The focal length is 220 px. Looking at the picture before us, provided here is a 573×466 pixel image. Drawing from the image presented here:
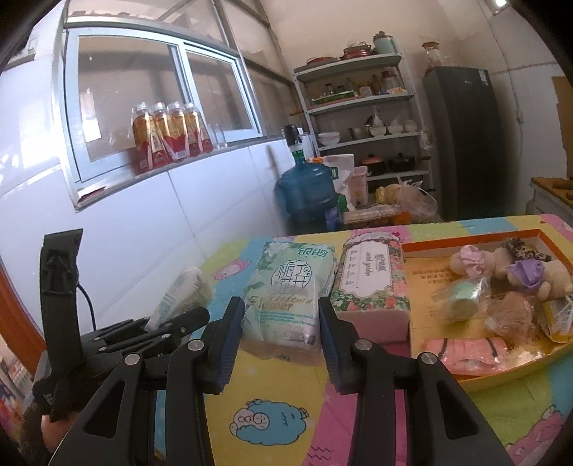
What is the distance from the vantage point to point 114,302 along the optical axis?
32.4 centimetres

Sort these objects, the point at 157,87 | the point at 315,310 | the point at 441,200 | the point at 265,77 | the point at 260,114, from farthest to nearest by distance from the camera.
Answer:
the point at 441,200 → the point at 265,77 → the point at 260,114 → the point at 157,87 → the point at 315,310

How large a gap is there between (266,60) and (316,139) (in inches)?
35.56

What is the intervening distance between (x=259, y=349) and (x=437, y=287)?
25.3 cm

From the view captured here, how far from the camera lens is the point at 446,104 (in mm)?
1058

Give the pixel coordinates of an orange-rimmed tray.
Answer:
(476, 240)

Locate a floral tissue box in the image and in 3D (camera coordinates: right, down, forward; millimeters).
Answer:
(369,283), at (90, 39, 214)

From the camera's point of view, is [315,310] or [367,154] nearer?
[315,310]

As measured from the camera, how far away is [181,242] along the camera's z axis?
0.508 m

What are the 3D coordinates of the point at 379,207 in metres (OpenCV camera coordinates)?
(0.469, -0.181, 0.976)

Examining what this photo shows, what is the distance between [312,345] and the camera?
9.5 centimetres

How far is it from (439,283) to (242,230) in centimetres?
63.2

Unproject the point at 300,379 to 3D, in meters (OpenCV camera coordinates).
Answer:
(0.019, 0.139, 0.199)

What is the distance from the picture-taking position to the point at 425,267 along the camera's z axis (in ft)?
0.902

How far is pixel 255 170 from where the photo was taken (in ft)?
2.880

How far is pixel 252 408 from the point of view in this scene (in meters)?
0.178

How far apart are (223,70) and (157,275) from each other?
1095 millimetres

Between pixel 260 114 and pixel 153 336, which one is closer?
pixel 153 336

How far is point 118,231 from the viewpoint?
13.83 inches
